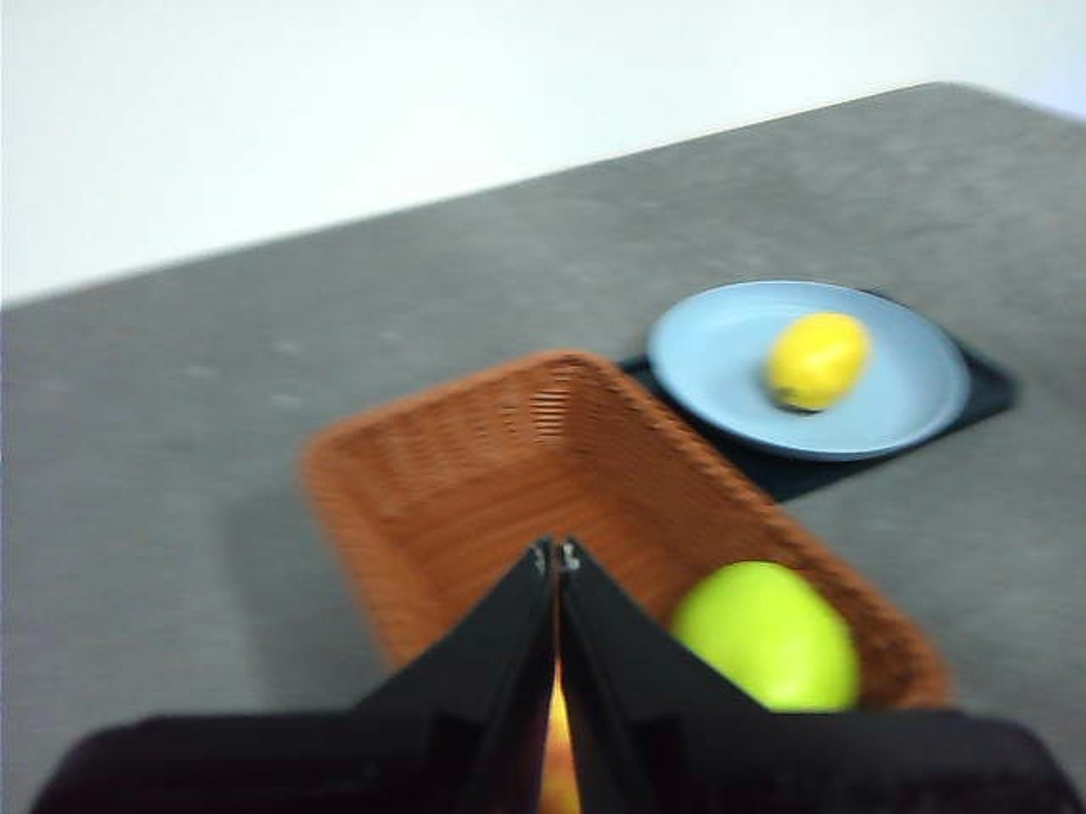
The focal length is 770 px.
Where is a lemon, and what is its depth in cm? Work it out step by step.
Position in the image: (820, 355)
Opposite edges: (777, 400), (857, 319)
Size in pixels = sqrt((857 - 777)**2 + (400 - 319)**2) = 114 px
True size ~ 7.4 cm
Depth = focal length * true size / size in pixels = 770 * 7.4 / 114 = 50.0 cm
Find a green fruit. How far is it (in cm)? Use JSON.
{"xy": [755, 619], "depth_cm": 30.6}
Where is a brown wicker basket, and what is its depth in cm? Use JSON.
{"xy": [435, 484], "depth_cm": 46.6}
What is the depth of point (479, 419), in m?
0.47
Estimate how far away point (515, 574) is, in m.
0.12
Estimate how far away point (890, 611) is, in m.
0.33
